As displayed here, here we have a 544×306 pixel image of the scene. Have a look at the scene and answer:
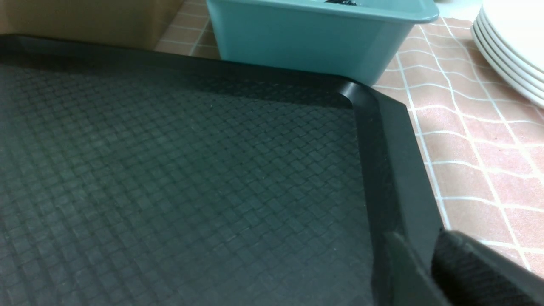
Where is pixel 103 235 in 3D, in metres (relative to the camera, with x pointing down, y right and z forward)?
(0.048, -0.113, 0.248)

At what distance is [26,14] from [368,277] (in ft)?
1.29

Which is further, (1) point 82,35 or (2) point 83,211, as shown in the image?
(1) point 82,35

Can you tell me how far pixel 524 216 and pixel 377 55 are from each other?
190 mm

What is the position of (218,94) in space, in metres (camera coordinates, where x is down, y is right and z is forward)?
(-0.064, -0.060, 0.375)

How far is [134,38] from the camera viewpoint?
1.295ft

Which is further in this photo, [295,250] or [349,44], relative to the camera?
[349,44]

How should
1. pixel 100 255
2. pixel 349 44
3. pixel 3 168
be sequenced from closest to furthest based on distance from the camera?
pixel 100 255 < pixel 3 168 < pixel 349 44

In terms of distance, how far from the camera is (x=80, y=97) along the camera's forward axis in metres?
0.35

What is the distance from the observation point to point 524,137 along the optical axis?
0.39m

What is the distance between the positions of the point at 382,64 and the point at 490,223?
7.12 inches

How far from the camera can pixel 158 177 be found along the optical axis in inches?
11.39

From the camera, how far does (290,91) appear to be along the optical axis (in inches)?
15.47

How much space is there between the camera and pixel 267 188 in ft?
0.96

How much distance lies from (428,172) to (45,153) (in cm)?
30.8

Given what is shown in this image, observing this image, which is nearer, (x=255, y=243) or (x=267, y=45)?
(x=255, y=243)

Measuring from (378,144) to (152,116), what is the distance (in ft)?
0.64

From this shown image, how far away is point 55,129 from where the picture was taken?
314mm

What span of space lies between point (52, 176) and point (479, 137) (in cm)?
37.1

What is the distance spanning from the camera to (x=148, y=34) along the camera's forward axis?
0.39 m

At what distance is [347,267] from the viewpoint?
0.25 metres

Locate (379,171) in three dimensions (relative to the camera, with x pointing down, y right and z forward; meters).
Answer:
(0.009, 0.077, 0.298)

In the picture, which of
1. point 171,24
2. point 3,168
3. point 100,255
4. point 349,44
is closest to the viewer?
point 100,255
